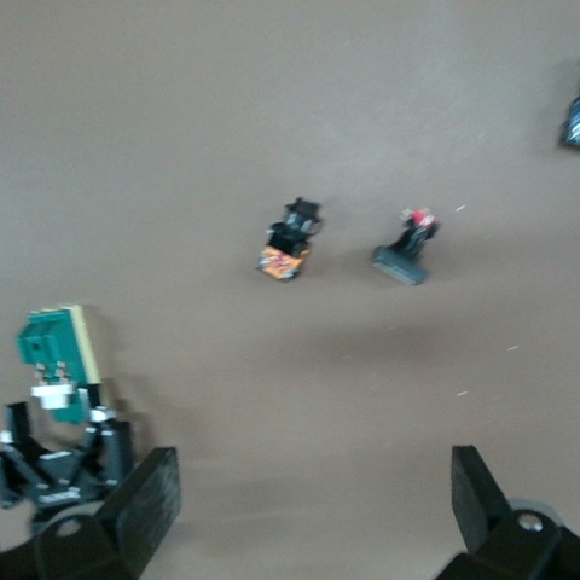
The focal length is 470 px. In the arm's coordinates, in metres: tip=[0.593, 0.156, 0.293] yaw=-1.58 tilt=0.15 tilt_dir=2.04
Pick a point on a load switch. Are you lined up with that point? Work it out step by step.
Load switch: pixel (56, 351)
Spot straight below the gripper: (373, 295)
Error right in the picture ≈ -0.309 m
Error up in the picture ≈ -0.050 m
Picture right, in the arm's axes = (cos(yaw), sin(yaw)) = (cos(-1.58), sin(-1.58)) = (-0.009, -1.000)
Picture up, in the arm's axes = (-sin(yaw), cos(yaw)) = (1.000, -0.009)
Move = error right * picture right + error up * picture up = -0.309 * (-0.009, -1.000) + (-0.050) * (1.000, -0.009) = (-0.047, 0.309) m
Target = tip + move = (0.593, 0.156) + (-0.047, 0.309) = (0.546, 0.465) m
Distance to move = sqrt((-0.047)^2 + 0.309^2) = 0.313 m
Lined up (within 0.02 m)? 0.313 >= 0.02, so no
